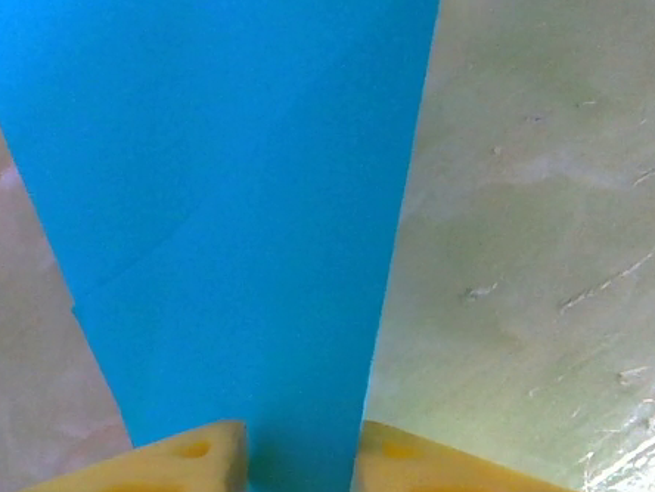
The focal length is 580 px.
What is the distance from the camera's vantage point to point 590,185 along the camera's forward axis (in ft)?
0.352

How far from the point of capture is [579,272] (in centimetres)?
10.7

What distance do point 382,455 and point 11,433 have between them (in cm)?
9.6

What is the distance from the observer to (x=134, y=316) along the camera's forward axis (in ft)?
0.400

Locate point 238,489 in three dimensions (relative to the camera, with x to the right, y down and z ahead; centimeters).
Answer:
(-1.3, 3.6, 8.6)

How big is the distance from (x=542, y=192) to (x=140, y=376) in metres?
0.088

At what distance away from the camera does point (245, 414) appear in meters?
0.108

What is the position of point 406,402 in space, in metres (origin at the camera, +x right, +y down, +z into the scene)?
(0.015, 0.030, 0.112)

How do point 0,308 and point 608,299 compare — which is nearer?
point 608,299

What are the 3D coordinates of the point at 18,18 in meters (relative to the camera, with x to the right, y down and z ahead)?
(-0.073, -0.054, 0.130)

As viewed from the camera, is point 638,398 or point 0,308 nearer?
point 638,398

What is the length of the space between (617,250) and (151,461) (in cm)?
8.5

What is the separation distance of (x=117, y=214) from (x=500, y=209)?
7.9 centimetres

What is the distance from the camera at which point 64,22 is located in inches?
4.98

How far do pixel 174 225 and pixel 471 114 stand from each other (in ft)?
0.208

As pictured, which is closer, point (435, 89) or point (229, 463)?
point (229, 463)

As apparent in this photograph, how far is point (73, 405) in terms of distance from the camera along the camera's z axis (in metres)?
0.126

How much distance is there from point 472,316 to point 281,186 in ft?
0.145

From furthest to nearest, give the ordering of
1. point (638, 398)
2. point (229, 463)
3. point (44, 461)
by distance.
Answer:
point (44, 461), point (638, 398), point (229, 463)

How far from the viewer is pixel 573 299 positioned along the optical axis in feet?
0.351

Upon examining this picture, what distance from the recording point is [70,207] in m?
0.126

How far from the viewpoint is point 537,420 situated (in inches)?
4.23

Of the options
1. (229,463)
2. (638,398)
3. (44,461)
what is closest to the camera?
(229,463)
